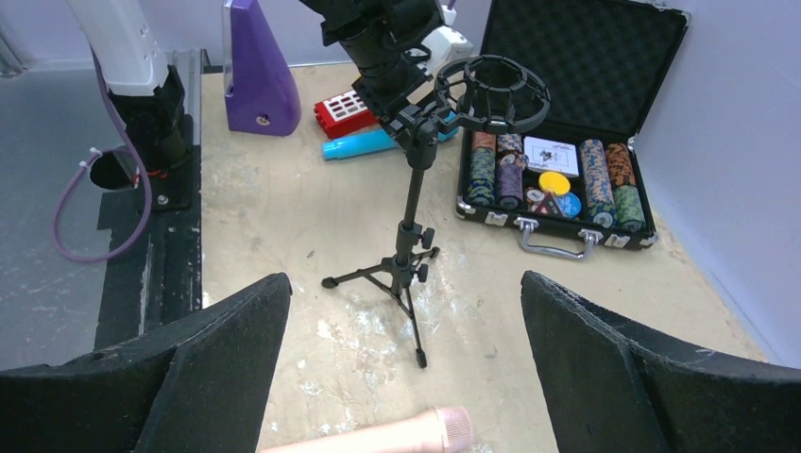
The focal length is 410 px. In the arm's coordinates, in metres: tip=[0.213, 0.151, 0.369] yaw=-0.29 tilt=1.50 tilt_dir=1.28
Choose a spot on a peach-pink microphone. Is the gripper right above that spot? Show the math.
Peach-pink microphone: at (437, 431)
Spot straight below the gripper: below the image
Error right in the image ~ 0.065 m
Error up in the image ~ 0.033 m
Image right, in the arm's axes = (cos(yaw), sin(yaw)) = (cos(-0.29), sin(-0.29)) = (0.958, -0.286)
Image up, in the arm's axes = (-sin(yaw), cos(yaw)) = (0.286, 0.958)
Move = error right * image right + error up * image up = 0.065 * (0.958, -0.286) + 0.033 * (0.286, 0.958) = (0.072, 0.013) m
New position = tip + move = (0.213, 0.151) + (0.072, 0.013) = (0.285, 0.164) m
Distance to move = sqrt(0.072**2 + 0.013**2) = 0.073 m
Lined up (within 0.02 m)? 0.073 >= 0.02, so no
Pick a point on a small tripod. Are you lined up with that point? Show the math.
Small tripod: at (404, 264)
Spot straight below the gripper: below the image
Error right in the image ~ 0.024 m
Error up in the image ~ 0.187 m
Image right, in the arm's axes = (cos(yaw), sin(yaw)) = (cos(-0.29), sin(-0.29)) = (0.958, -0.286)
Image up, in the arm's axes = (-sin(yaw), cos(yaw)) = (0.286, 0.958)
Move = error right * image right + error up * image up = 0.024 * (0.958, -0.286) + 0.187 * (0.286, 0.958) = (0.076, 0.172) m
New position = tip + move = (0.213, 0.151) + (0.076, 0.172) = (0.289, 0.323) m
Distance to move = sqrt(0.076**2 + 0.172**2) = 0.188 m
Lined up (within 0.02 m)? 0.188 >= 0.02, so no
